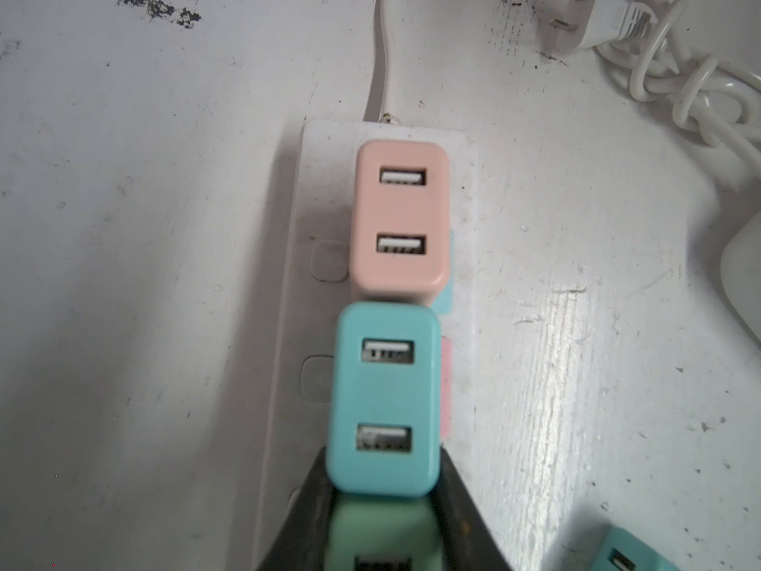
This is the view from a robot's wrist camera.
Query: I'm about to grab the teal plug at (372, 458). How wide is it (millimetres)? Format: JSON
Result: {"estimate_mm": 26}
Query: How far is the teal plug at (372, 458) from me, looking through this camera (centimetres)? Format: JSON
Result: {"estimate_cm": 7}
